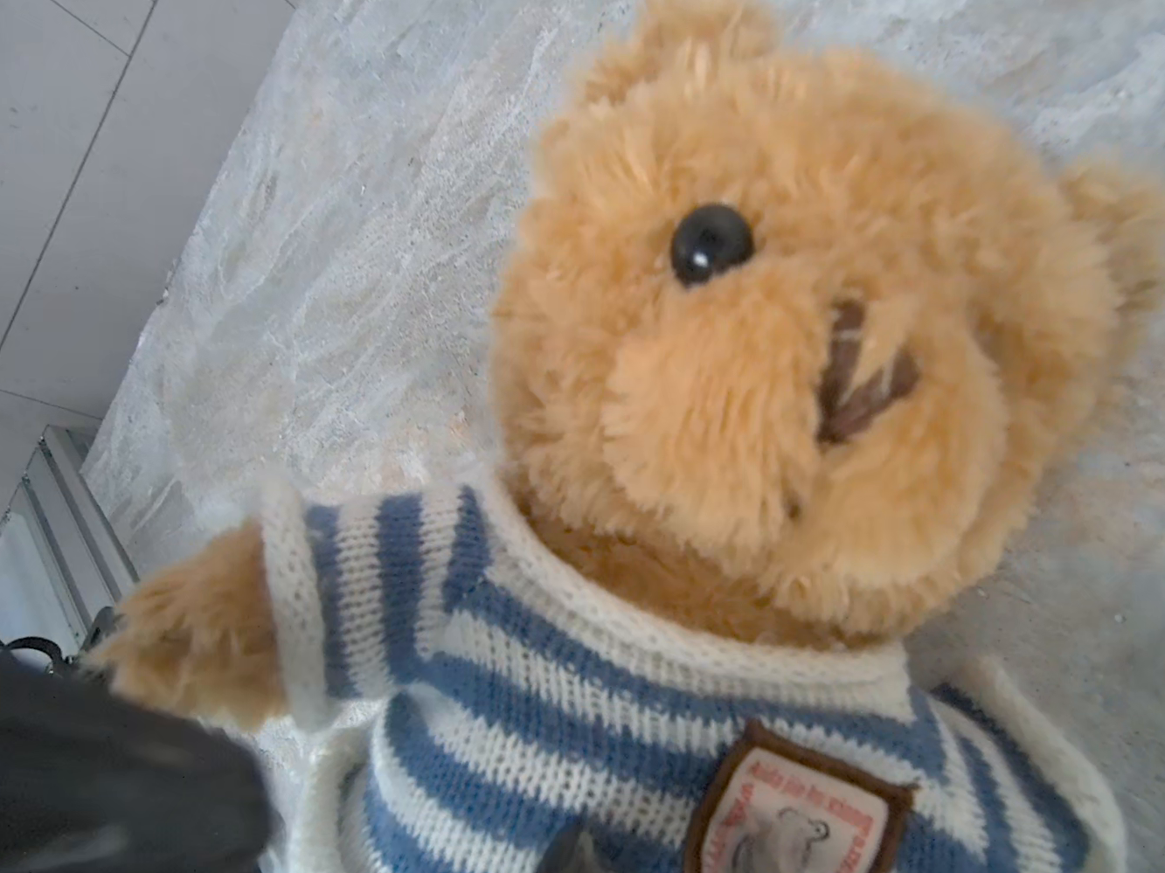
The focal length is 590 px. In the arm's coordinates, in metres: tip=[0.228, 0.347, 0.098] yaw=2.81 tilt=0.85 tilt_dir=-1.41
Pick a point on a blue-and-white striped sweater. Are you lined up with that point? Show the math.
Blue-and-white striped sweater: pixel (539, 685)
Going straight down, the gripper lands at: (648, 860)
Gap right in the image: about -0.014 m
Gap up in the image: about 0.025 m
Image right, in the arm's axes = (cos(yaw), sin(yaw)) = (cos(2.81), sin(2.81)) = (-0.946, 0.326)
Image up, in the arm's axes = (-sin(yaw), cos(yaw)) = (-0.326, -0.946)
Move = gap right * image right + gap up * image up = -0.014 * (-0.946, 0.326) + 0.025 * (-0.326, -0.946) = (0.005, -0.028) m
Target = tip + move = (0.228, 0.347) + (0.005, -0.028) = (0.233, 0.319) m
Length of the move = sqrt(0.005^2 + (-0.028)^2) = 0.028 m
Lined up (within 0.02 m)? 0.028 >= 0.02, so no
